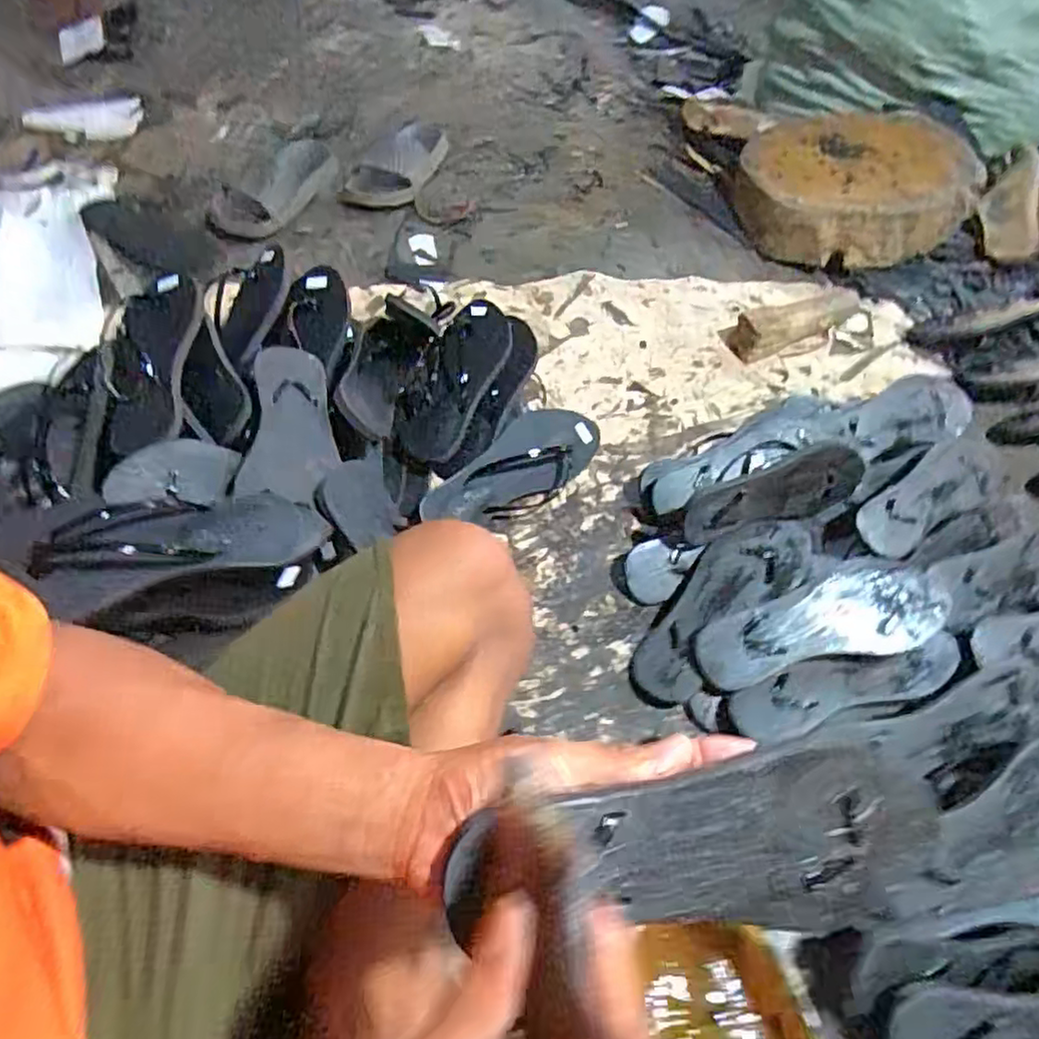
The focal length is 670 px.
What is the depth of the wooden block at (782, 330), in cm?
99.7
